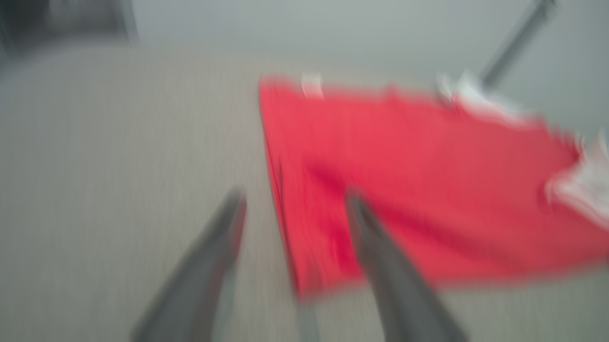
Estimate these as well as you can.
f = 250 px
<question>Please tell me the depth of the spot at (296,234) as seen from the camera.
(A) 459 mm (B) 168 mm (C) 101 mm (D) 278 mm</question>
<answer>B</answer>
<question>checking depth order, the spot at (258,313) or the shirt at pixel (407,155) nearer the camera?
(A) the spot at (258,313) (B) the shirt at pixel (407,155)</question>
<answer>A</answer>
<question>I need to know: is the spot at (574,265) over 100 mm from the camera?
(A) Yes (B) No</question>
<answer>A</answer>
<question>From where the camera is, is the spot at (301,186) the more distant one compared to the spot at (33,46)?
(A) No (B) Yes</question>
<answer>A</answer>
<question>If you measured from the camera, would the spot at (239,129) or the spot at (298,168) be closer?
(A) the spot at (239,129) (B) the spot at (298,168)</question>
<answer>B</answer>
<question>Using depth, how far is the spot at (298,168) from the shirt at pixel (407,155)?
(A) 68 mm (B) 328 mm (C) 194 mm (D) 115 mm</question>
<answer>D</answer>
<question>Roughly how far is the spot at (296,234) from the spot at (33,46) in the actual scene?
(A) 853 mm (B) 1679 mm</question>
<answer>B</answer>
